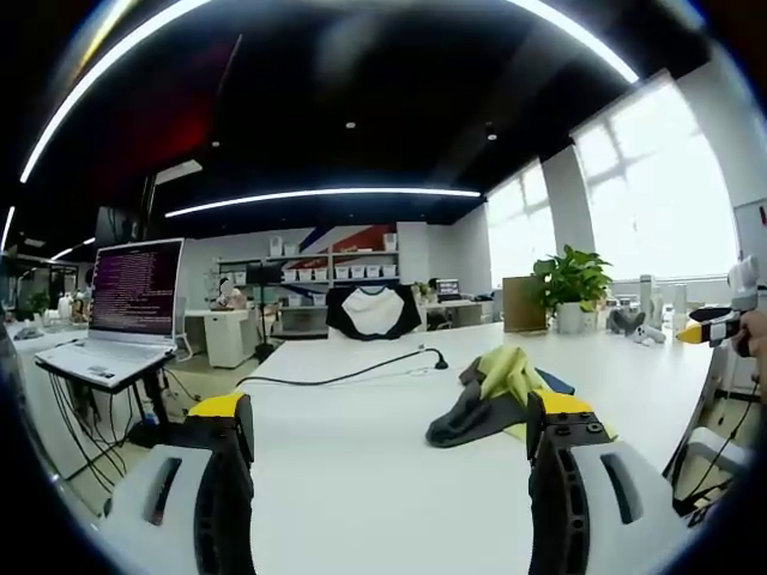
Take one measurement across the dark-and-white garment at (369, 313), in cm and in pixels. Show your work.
Physical size ≈ 46.4 cm
Edges: (327, 314), (417, 312)
Apparent size = √((417 - 327)² + (314 - 312)²) = 90 px
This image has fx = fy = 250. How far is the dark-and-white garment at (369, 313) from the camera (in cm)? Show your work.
Distance from the camera = focal length × physical size / apparent size = 250 × 46.4 / 90 = 128.9 cm
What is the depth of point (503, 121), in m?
2.252
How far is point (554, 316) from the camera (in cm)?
102.8
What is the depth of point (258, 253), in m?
5.119
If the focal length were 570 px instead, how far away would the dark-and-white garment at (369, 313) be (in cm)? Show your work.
Distance from the camera = focal length × physical size / apparent size = 570 × 46.4 / 90 = 293.9 cm
